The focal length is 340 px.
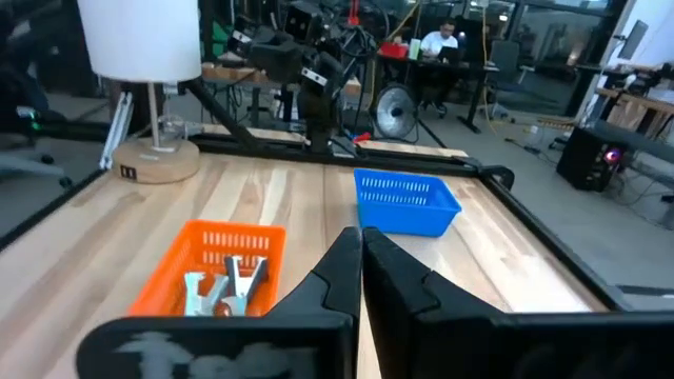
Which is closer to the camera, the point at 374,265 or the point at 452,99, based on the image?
the point at 374,265

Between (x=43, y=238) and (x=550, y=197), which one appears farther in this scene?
(x=550, y=197)

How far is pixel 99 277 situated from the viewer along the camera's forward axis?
36.9cm

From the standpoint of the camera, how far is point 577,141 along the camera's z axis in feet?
10.30

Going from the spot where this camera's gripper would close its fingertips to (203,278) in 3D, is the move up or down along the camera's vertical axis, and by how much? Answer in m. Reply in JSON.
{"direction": "down", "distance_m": 0.077}

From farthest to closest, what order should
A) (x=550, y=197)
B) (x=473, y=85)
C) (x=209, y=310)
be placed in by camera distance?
(x=473, y=85) > (x=550, y=197) > (x=209, y=310)

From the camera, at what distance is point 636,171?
295.1 cm

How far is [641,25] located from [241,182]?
4538 millimetres

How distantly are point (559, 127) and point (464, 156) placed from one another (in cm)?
381.7

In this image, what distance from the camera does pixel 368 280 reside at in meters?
0.09

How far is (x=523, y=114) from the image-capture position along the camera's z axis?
4.21 metres

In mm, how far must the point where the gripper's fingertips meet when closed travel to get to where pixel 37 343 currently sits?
346

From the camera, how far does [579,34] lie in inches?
148.85

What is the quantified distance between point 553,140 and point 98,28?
4.38 meters

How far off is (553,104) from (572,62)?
0.49 meters

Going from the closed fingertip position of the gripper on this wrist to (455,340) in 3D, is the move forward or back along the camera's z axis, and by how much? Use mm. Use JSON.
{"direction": "back", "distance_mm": 62}

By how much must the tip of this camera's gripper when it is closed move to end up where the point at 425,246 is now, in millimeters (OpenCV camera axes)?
(122, 66, 396)

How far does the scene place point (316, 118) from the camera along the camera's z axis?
69.3 cm

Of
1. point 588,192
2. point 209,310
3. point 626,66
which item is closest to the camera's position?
point 209,310

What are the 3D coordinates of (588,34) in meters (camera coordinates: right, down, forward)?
(2.791, -1.726, 3.749)

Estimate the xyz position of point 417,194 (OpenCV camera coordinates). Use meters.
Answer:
(0.143, 0.008, 0.602)

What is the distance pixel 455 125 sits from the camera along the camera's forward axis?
179.55 inches

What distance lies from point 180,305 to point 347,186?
1.219 feet

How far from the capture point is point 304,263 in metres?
0.44

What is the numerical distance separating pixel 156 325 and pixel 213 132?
0.78 metres

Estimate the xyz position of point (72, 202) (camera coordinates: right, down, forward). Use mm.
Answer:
(-379, 18, 485)
